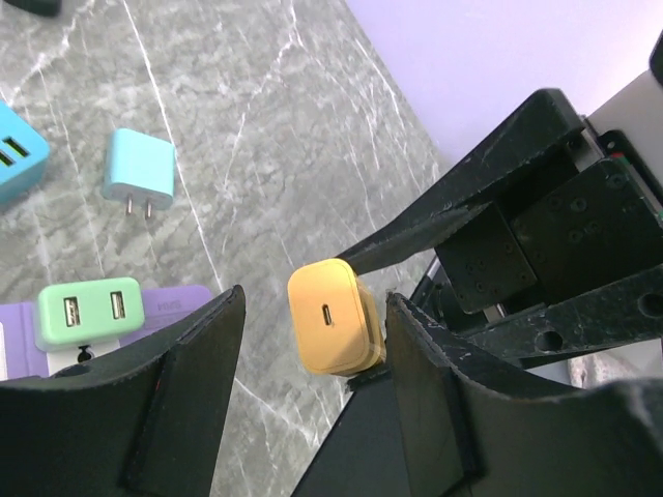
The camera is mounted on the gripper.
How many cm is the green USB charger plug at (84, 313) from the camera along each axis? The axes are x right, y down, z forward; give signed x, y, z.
-10.6, 2.7, 17.3
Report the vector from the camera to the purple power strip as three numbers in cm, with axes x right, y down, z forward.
-9.7, 3.3, 24.8
